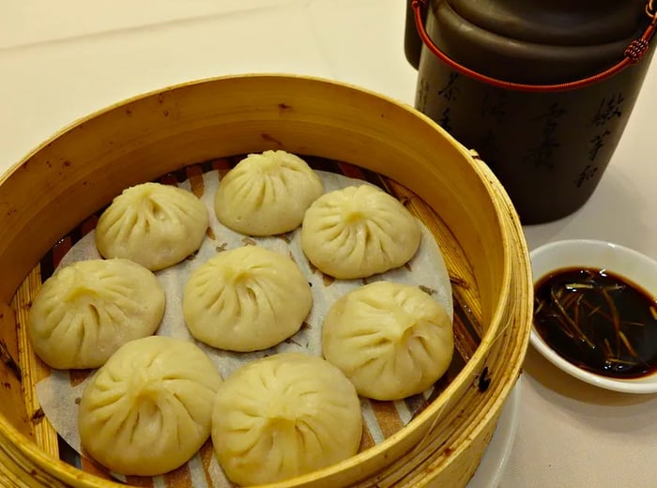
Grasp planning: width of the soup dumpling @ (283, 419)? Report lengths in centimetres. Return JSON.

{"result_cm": 5.4}

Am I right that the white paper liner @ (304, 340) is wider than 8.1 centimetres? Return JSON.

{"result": true}

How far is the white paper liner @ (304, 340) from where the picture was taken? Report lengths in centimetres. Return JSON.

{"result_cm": 36.3}

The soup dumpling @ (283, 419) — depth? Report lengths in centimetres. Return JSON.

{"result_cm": 30.7}

